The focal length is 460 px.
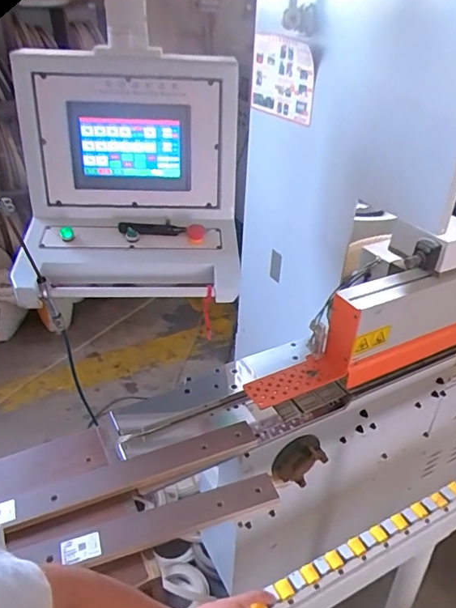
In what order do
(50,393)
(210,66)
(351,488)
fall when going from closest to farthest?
1. (210,66)
2. (351,488)
3. (50,393)

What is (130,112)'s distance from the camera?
1198 millimetres

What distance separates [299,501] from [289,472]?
10.15 inches

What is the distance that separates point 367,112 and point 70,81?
0.836 meters

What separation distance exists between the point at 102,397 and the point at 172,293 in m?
1.544

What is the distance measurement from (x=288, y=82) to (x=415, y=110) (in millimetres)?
438

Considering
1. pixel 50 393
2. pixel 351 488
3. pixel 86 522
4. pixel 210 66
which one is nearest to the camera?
pixel 86 522

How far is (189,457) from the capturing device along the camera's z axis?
92.8 centimetres

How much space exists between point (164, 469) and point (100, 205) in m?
0.668

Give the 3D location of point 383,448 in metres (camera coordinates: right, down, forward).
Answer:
(0.437, 0.405, 1.305)

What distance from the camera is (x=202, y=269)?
1.045m

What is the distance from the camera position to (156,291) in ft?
3.288

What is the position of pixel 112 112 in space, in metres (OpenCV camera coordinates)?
(-0.301, -0.497, 1.201)

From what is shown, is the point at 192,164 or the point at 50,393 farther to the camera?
the point at 50,393

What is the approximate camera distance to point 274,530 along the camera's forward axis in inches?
49.70

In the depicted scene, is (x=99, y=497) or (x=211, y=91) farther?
(x=211, y=91)

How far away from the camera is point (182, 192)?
1155 mm

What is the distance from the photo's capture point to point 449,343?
120.8 cm

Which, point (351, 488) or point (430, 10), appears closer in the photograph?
point (430, 10)

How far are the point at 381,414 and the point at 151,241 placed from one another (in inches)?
28.28

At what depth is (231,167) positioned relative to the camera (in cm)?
112.2

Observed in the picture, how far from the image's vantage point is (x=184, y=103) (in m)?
1.122

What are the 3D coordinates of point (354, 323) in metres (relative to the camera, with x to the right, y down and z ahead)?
(0.272, 0.042, 0.999)
